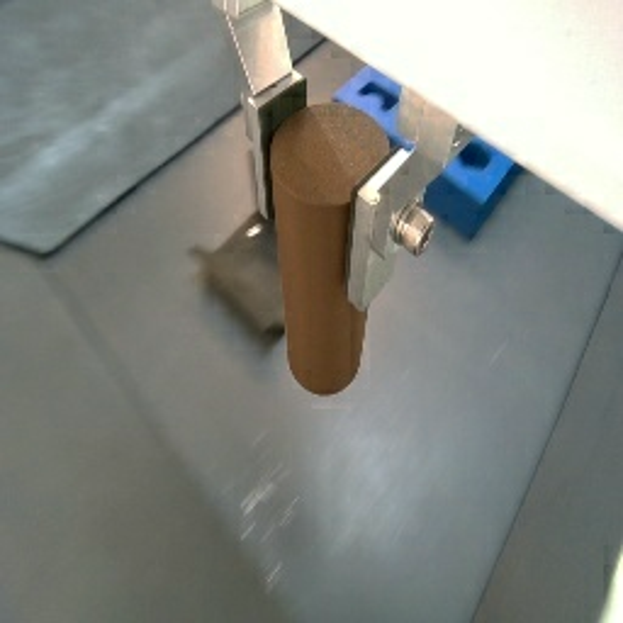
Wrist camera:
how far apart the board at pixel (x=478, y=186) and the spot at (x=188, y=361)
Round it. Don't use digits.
thirty-five centimetres

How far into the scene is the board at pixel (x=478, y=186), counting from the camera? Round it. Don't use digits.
forty-three centimetres

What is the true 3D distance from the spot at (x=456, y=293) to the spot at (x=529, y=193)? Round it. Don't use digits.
seventeen centimetres

